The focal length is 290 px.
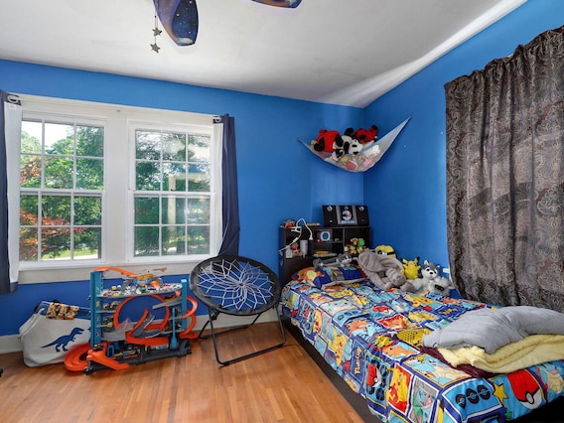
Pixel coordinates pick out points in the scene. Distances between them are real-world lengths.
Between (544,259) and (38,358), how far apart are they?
3804 millimetres

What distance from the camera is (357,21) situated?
209cm

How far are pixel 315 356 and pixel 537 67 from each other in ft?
8.45

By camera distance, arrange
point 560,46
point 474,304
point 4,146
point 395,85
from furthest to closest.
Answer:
1. point 395,85
2. point 4,146
3. point 474,304
4. point 560,46

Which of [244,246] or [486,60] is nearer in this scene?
[486,60]

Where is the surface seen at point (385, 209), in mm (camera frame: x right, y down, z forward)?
(1229, -29, 3355)

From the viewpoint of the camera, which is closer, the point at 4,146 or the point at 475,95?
the point at 475,95

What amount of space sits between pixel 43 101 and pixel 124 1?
147cm

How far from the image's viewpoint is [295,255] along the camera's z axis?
10.9ft

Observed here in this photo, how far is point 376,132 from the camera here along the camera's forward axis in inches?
134

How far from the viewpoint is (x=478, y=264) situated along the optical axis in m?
2.12

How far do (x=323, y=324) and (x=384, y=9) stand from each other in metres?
2.29

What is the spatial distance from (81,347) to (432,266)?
3207 mm

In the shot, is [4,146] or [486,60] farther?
[4,146]

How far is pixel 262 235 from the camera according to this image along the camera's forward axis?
3411 mm

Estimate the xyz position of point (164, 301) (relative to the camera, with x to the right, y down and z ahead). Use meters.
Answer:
(-1.09, 0.83, 2.71)

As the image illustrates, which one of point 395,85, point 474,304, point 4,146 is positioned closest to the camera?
point 474,304

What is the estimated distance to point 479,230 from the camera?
213 centimetres

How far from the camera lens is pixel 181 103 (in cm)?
316

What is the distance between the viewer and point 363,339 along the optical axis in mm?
1709

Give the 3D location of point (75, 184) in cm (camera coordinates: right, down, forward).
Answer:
(-204, -27, 293)

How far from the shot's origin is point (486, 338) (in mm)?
1260

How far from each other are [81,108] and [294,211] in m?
2.40
